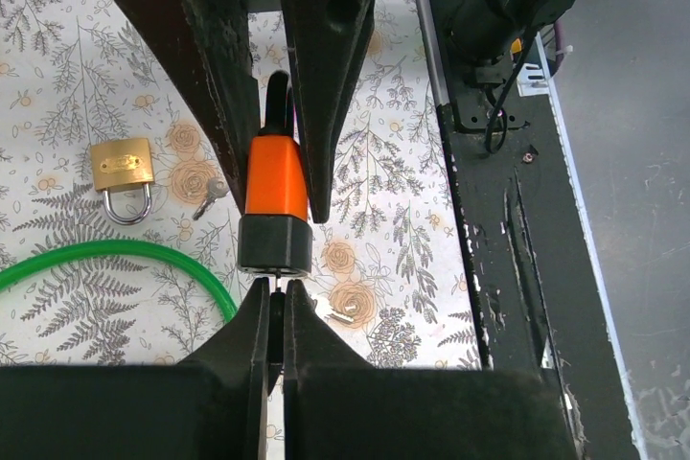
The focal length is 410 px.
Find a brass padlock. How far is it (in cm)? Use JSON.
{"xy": [121, 157], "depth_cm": 33.8}
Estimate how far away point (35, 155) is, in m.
0.347
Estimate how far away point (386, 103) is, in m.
0.398
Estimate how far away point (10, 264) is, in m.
0.327
